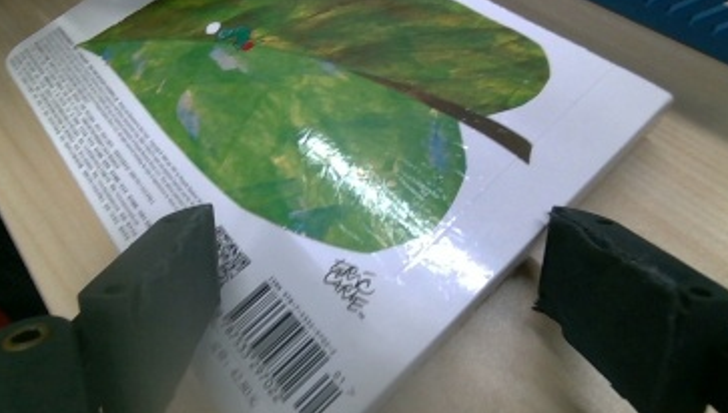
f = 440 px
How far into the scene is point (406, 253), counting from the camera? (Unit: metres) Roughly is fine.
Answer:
0.09 m.
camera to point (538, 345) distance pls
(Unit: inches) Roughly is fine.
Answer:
4 in.
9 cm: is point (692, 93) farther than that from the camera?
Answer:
Yes.
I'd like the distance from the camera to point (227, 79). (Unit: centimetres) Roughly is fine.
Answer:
12 cm.
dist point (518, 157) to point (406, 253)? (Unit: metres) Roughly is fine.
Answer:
0.03 m.
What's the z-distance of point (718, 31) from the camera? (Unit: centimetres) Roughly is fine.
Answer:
13 cm.
